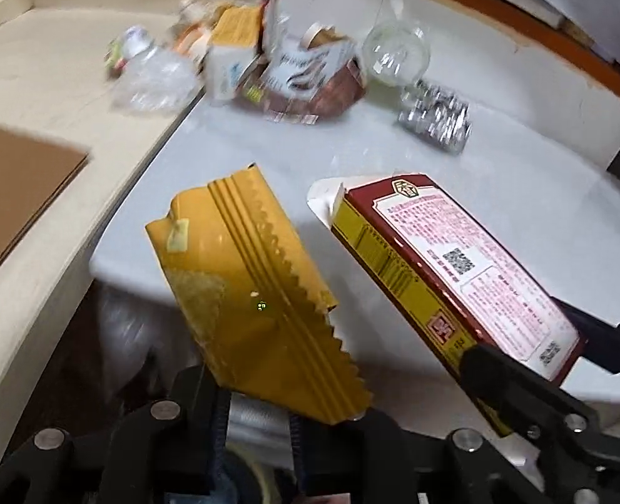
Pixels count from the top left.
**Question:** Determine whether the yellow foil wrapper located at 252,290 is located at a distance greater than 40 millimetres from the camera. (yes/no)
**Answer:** yes

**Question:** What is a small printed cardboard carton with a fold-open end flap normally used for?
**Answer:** Packaging and holding a product

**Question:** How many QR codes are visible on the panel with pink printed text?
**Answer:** There are two QR codes.

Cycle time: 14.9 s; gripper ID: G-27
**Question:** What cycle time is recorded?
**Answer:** 14.9 s

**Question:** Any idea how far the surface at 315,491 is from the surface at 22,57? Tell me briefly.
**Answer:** Approximately 478 millimetres.

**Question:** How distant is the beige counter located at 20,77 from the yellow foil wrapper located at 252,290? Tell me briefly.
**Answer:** Close to 379 millimetres.

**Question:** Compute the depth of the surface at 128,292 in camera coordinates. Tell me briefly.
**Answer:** Looks like 189 millimetres.

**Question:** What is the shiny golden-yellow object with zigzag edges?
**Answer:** It is a crumpled wrapper.

